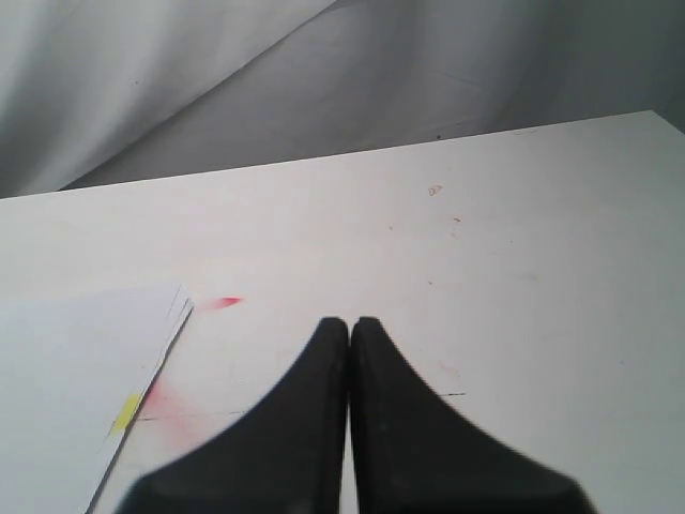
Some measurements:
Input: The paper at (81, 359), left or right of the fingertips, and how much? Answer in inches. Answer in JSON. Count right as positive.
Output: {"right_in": -8.0}
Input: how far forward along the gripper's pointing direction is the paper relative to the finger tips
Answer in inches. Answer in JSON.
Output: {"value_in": 10.2}
